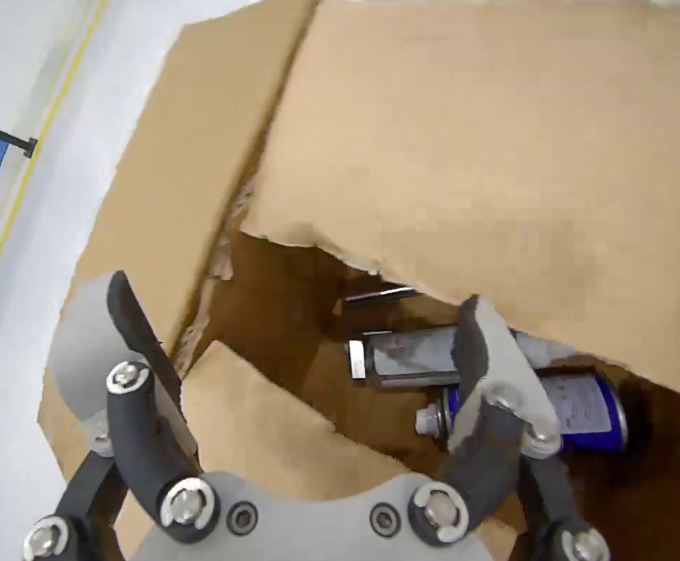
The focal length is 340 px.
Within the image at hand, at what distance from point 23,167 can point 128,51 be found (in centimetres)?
110.6

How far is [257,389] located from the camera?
0.159 metres

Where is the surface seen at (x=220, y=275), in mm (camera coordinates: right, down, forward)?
(-64, -3, 177)

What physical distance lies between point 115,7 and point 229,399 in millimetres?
2793

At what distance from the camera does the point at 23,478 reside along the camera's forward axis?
147.2 cm

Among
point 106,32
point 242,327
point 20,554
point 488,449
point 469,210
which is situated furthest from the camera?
point 106,32

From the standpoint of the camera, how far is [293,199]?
16.5cm

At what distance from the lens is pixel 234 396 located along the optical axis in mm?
161

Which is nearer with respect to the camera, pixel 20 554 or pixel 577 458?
pixel 577 458

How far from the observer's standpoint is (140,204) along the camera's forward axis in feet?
0.645

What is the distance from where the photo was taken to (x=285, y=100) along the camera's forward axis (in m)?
0.166

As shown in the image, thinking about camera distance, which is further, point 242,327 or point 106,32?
point 106,32

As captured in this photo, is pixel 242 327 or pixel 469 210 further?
pixel 242 327

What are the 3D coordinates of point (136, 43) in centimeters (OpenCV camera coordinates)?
(-111.4, -130.7, 171.1)

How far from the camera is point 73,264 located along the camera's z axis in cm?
158.3

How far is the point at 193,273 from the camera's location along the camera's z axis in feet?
0.550

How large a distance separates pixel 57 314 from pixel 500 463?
2099 mm

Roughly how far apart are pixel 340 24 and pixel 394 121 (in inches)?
2.38

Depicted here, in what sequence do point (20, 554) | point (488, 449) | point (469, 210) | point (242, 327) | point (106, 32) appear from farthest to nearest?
point (106, 32), point (20, 554), point (242, 327), point (469, 210), point (488, 449)

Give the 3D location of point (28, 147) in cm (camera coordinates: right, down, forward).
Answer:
(-206.0, -88.9, 198.8)

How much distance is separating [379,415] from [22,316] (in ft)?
7.625

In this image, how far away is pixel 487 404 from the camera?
0.286 feet

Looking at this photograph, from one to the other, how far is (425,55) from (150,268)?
0.173 metres
